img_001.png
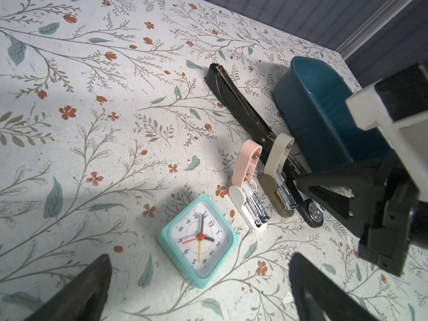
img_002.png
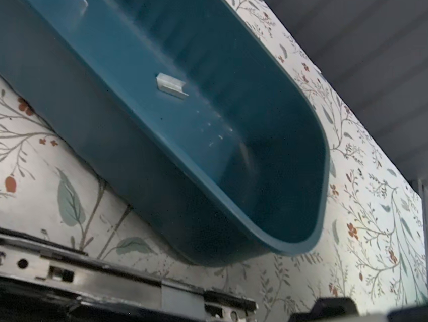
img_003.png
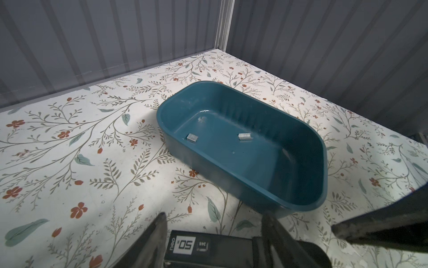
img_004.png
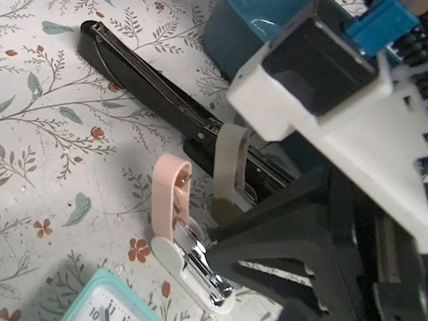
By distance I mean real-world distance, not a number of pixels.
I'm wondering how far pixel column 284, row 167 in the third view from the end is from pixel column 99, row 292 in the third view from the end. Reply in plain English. My estimate is 18.6 cm.
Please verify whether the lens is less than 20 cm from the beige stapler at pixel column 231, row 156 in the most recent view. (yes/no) No.
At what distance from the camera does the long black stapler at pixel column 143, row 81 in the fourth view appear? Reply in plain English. 29.6 cm from the camera.
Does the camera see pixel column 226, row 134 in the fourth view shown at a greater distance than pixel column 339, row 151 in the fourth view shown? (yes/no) Yes.
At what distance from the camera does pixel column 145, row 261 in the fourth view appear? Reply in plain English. Estimated at 24.8 cm.
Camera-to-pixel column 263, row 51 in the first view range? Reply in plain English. It's about 45.3 cm away.
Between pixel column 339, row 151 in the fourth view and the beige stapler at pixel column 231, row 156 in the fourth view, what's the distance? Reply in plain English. ~10.8 cm
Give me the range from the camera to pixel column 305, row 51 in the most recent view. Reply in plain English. Roughly 14.0 cm from the viewpoint.
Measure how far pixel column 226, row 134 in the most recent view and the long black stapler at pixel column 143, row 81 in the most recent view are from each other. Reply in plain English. It's about 9.3 cm.
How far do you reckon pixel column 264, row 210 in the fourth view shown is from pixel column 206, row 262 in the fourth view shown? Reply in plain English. 4.7 cm or so.
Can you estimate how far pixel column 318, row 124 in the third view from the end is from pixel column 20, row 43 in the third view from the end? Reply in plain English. Somewhere around 21.5 cm.
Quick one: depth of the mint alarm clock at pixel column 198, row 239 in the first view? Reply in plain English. Maybe 17.5 cm.
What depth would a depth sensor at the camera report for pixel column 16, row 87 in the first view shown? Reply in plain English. Its depth is about 17.3 cm.
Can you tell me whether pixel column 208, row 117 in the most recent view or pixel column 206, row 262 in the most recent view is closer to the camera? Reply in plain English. It looks like pixel column 206, row 262 in the most recent view is nearer.
